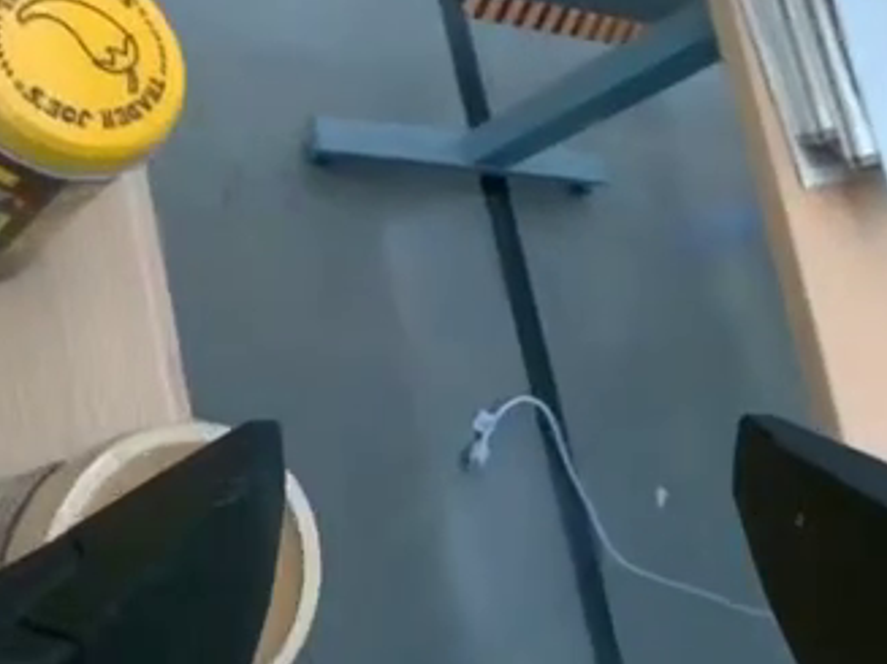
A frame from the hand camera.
[request] How far does the TCP still need to travel forward to reach the level of the yellow jar at (50, 104)?
[A] 0.021 meters [B] 0.043 meters [C] 0.087 meters [D] 0.010 meters
[reply] C
[request] lateral offset of the yellow jar at (50, 104) from the gripper fingers?
[A] left 0.086 meters [B] right 0.086 meters
[reply] A
[request] How much higher or lower than the tool line is the yellow jar at (50, 104), as seen by the wrist camera?
[A] up 0.031 meters [B] down 0.031 meters
[reply] A
